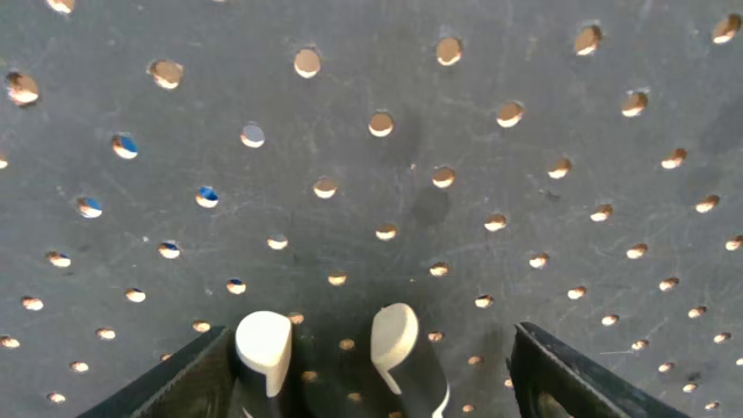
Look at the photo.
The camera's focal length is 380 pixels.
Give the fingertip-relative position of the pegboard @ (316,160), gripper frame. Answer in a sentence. I'd say 1.1 cm left, 4.9 cm up and 0.5 cm forward.
